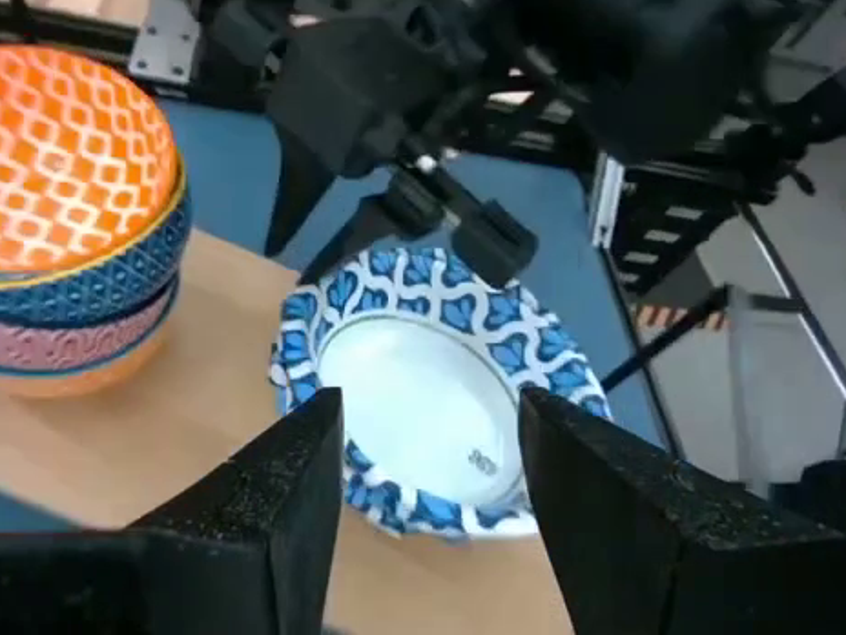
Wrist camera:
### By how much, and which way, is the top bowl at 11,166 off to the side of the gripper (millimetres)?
left 156 millimetres

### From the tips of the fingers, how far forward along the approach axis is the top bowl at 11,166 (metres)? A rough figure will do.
0.14 metres

